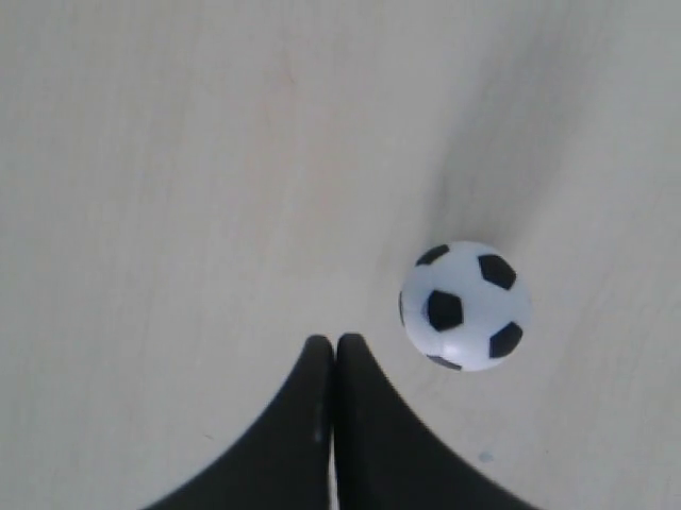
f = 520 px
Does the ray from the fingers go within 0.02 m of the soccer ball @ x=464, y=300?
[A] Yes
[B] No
[B]
